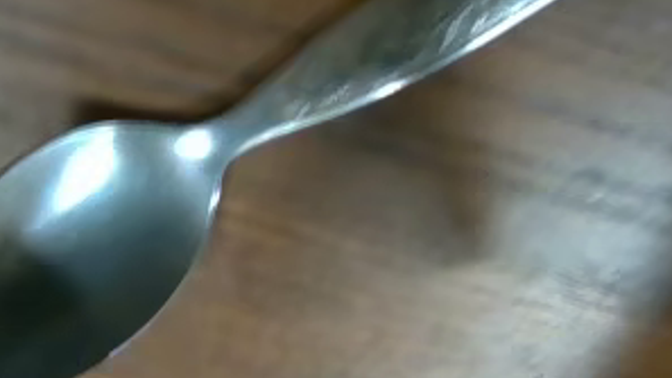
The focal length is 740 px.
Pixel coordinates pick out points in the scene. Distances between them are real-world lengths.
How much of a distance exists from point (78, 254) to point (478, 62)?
0.059 m

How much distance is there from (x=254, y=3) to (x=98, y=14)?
0.018 metres

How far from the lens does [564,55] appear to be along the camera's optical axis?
8.7cm

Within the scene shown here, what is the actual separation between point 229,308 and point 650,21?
0.230ft

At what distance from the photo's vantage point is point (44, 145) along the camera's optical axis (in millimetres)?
94

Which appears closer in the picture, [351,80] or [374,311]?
[351,80]

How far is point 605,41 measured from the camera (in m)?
0.086

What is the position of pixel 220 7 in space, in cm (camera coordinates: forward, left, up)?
(8.5, 1.3, 2.1)

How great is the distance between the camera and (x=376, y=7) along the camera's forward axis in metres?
0.084

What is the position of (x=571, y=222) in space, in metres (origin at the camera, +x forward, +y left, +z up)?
(0.102, -0.032, -0.005)

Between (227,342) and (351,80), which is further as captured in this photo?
(227,342)

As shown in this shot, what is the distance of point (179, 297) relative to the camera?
0.111 metres

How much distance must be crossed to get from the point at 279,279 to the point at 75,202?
0.101 ft

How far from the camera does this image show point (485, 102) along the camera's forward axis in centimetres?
9.1

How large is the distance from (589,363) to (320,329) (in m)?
0.043

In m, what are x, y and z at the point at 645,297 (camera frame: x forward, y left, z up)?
(0.109, -0.046, -0.016)

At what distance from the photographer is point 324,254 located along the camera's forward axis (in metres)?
0.106

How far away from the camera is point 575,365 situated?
11.8 centimetres

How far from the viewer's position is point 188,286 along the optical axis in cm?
10.9
